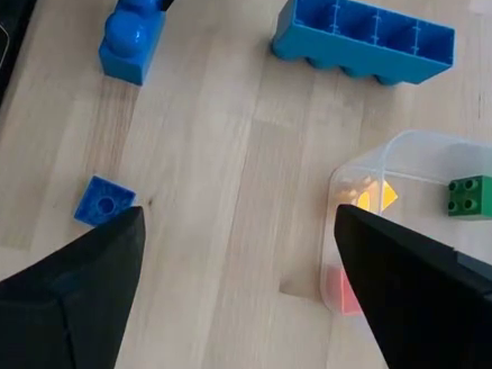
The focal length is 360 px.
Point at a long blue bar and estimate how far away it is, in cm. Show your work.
Pixel: (363, 38)
Endpoints: (355, 77), (375, 6)
Apparent span = √((375 − 355)² + (77 − 6)²) = 74 px
True span ≈ 6.0 cm
Depth = focal length × true span / apparent span = 360 × 6.0 / 74 = 29.2 cm
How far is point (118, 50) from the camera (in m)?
0.24
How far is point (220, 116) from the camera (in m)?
0.29
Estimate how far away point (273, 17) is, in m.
0.31
